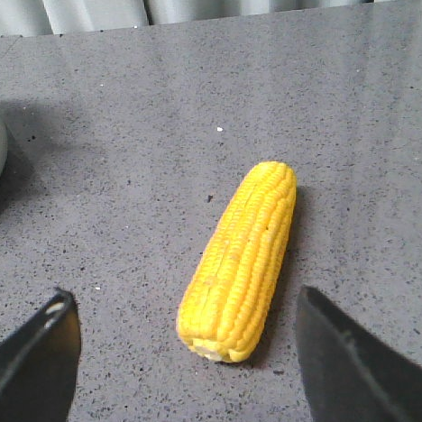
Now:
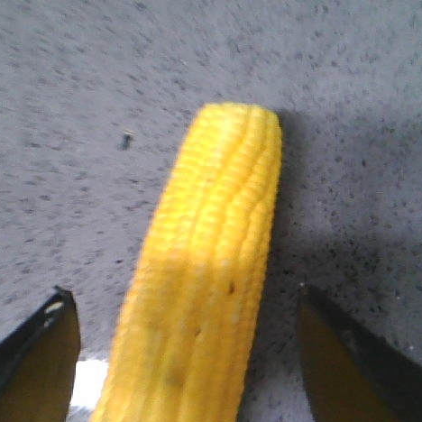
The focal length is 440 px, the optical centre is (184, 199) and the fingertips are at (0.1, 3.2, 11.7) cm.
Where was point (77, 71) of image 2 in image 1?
[184, 169]
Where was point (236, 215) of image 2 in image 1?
[270, 199]
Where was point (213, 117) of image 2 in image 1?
[258, 165]
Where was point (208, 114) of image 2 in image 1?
[256, 165]
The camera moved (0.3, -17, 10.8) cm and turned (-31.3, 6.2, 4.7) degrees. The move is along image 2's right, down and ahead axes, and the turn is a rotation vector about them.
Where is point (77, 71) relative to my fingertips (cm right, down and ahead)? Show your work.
Same point in image 1: (184, 169)
Lens distortion: small
Corrected for the turn = (184, 169) rotated by (31.3, -6.2, -4.7) degrees = (115, -110)
Parallax in y = -110 - 71 = -181 px
Pixels from centre = -110 - 199 = -309 px
Depth = (focal length · move down - pixels from centre · move ahead) / parallax = (440 · (-17) - (-309) · 10.8) / (-181) = (-7480 - (-3337.2)) / (-181) = -4142.8 / (-181) = 22.9 cm
Right of the camera = (x - centre x) · depth / focal length = (77 - 184) · 22.9 / 440 = -5.6 cm
Down from the camera = (y - centre y) · depth / focal length = (71 - 199) · 22.9 / 440 = -6.7 cm
From the fingertips = (right, down, depth) - fingertips = (-5.6, -6.7, 22.9) - (0.1, 3.2, 11.7) = (-5.7, -9.9, 11.2) cm
Between the fingers? no
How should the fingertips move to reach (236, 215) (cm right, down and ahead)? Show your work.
Same point in image 1: (270, 199)
Lens distortion: small
Corrected for the turn = (270, 199) rotated by (31.3, -6.2, -4.7) degrees = (219, -73)
Parallax in y = -73 - 215 = -288 px
Pixels from centre = -73 - 199 = -272 px
Depth = (focal length · move down - pixels from centre · move ahead) / parallax = (440 · (-17) - (-272) · 10.8) / (-288) = (-7480 - (-2937.6)) / (-288) = -4542.4 / (-288) = 15.8 cm
Right of the camera = (x - centre x) · depth / focal length = (236 - 184) · 15.8 / 440 = 1.9 cm
Down from the camera = (y - centre y) · depth / focal length = (215 - 199) · 15.8 / 440 = 0.6 cm
From the fingertips = (right, down, depth) - fingertips = (1.9, 0.6, 15.8) - (0.1, 3.2, 11.7) = (1.8, -2.6, 4.1) cm
Between the fingers? no
